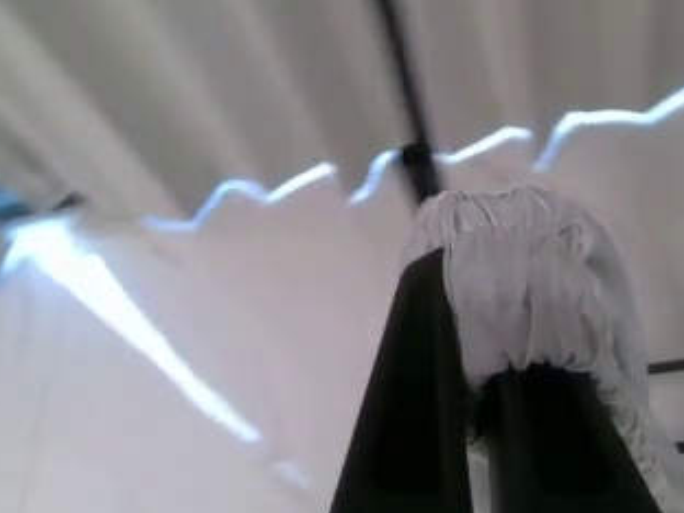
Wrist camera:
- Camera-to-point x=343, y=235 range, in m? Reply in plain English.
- I'd estimate 1.5m.
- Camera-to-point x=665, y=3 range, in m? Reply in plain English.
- I'd estimate 1.2m.
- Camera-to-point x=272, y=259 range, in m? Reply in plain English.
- I'd estimate 1.6m.
